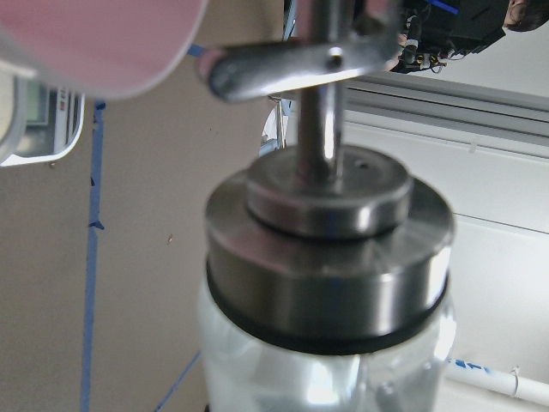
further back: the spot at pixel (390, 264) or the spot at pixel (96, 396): spot at pixel (96, 396)
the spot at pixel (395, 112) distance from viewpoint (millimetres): 558
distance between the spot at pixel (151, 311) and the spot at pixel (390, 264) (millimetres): 284
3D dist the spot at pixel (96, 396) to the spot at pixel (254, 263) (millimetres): 235
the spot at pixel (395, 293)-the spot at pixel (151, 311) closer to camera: spot at pixel (395, 293)
